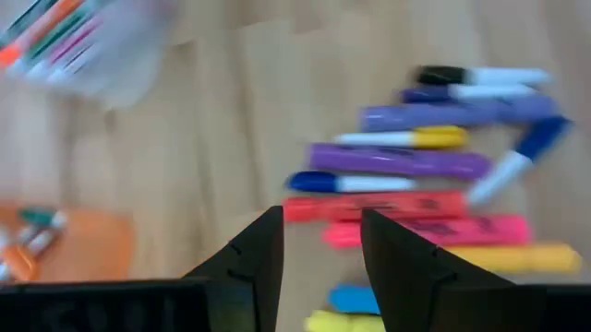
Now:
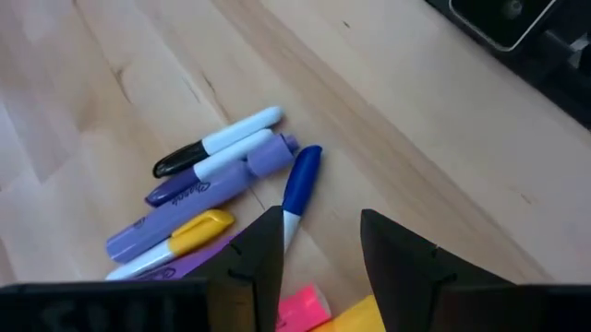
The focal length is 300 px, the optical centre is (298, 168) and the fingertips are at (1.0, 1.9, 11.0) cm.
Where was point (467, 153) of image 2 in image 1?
out of view
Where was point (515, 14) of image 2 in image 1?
out of view
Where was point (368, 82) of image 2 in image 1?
out of view
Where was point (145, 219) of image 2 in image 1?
[402, 108]
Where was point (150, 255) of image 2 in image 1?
[391, 136]
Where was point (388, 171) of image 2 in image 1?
out of view
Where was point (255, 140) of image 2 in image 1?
[514, 91]
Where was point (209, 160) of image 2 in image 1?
[470, 89]
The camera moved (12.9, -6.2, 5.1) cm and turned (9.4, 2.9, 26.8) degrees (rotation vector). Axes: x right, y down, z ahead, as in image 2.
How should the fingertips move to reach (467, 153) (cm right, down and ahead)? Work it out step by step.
Match in image 1: out of view, so can't triangulate
Estimated depth ~ 14.3 cm
Right of the camera = (x - centre x) * depth / focal length = (467 - 298) * 14.3 / 300 = 8.1 cm
Down from the camera = (y - centre y) * depth / focal length = (153 - 168) * 14.3 / 300 = -0.7 cm
From the fingertips = (right, down, depth) - fingertips = (8.1, -0.7, 14.3) - (1.0, 1.9, 11.0) = (7.1, -2.6, 3.3) cm
Between the fingers? no
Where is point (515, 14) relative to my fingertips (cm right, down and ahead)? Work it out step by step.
Match in image 1: out of view, so can't triangulate
Estimated depth ~ 13.0 cm
Right of the camera ~ 9.6 cm
Down from the camera ~ -6.8 cm
From the fingertips = (right, down, depth) - fingertips = (9.6, -6.8, 13.0) - (1.0, 1.9, 11.0) = (8.6, -8.7, 2.0) cm
Between the fingers? no
